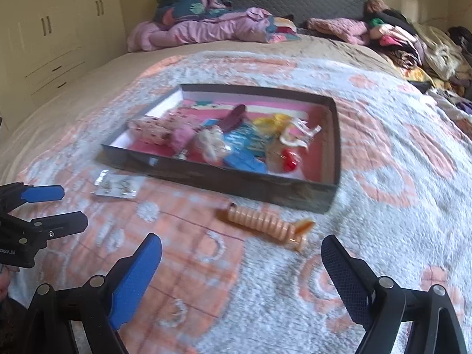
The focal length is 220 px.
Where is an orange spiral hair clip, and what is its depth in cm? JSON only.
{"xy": [268, 224], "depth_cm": 18.5}
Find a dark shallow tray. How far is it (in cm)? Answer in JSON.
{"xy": [243, 188], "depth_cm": 21.3}
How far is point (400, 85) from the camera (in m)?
0.525
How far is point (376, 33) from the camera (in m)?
1.039
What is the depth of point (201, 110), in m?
0.377
